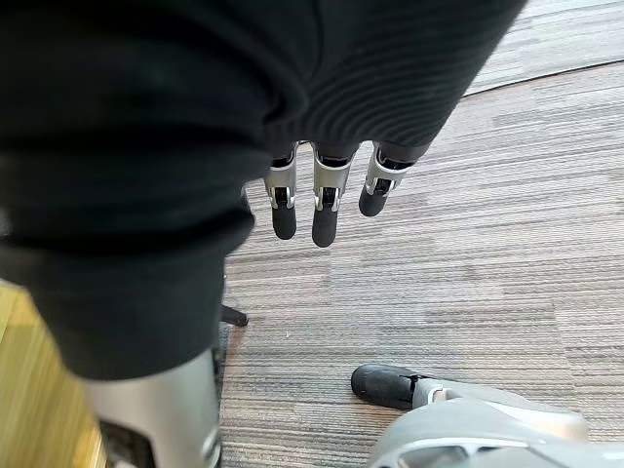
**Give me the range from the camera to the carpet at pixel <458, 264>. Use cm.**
Approx. 54.2 centimetres

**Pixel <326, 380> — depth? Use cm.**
Approx. 53.5 centimetres

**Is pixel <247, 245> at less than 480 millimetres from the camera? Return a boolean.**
False

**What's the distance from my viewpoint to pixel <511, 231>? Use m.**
Approx. 0.536 metres

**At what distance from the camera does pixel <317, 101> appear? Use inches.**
Approx. 2.5 inches

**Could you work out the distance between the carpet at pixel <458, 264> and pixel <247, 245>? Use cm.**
Approx. 44.8 centimetres

